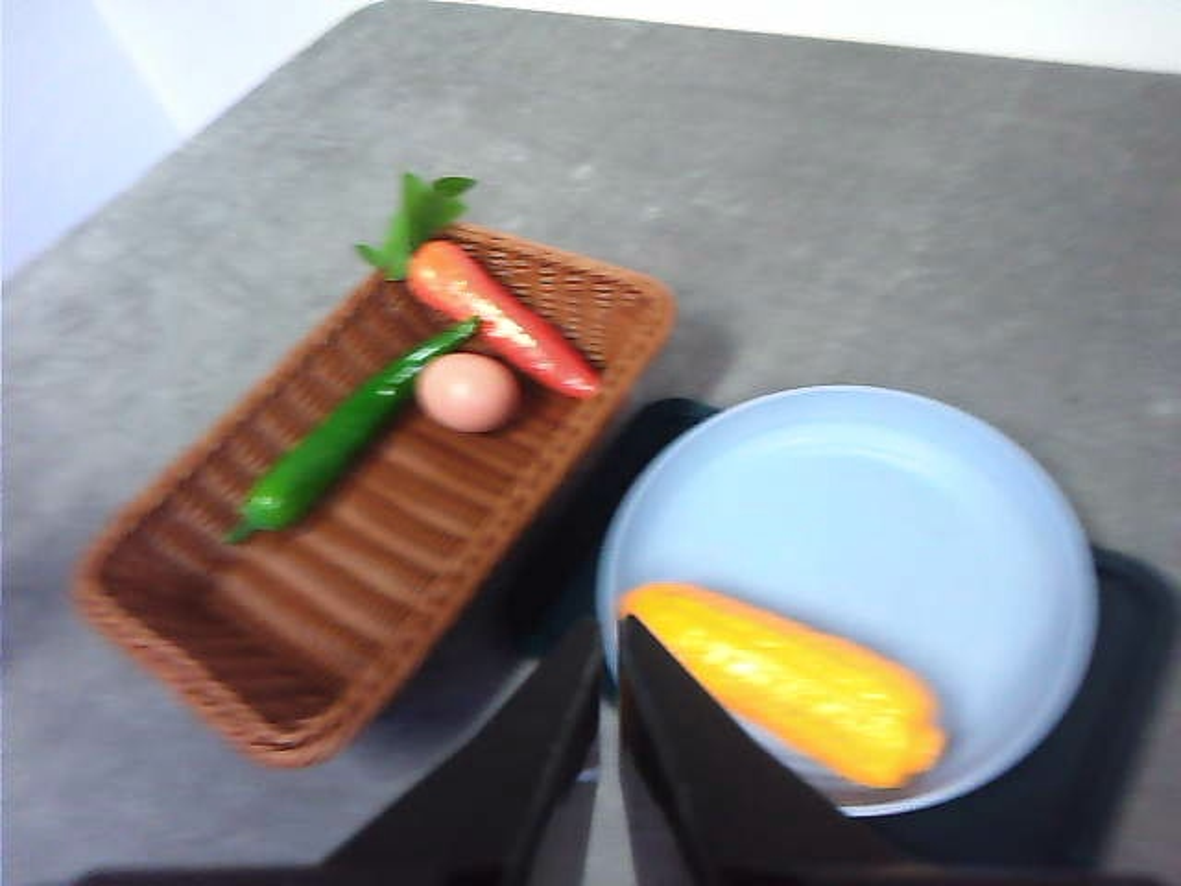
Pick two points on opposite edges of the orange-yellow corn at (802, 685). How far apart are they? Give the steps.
Actual size ~ 13.7 cm
Endpoints: (626, 597), (939, 754)
Apparent size = sqrt((939 - 626)**2 + (754 - 597)**2) = 350 px
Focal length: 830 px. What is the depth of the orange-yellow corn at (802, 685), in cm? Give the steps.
Distance from the camera = focal length * actual size / apparent size = 830 * 13.7 / 350 = 32.5 cm
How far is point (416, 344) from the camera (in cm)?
53.5
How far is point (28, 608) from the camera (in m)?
0.494
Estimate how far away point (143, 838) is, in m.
0.390
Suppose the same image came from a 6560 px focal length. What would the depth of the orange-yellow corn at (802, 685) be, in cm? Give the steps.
Distance from the camera = focal length * actual size / apparent size = 6560 * 13.7 / 350 = 256.8 cm
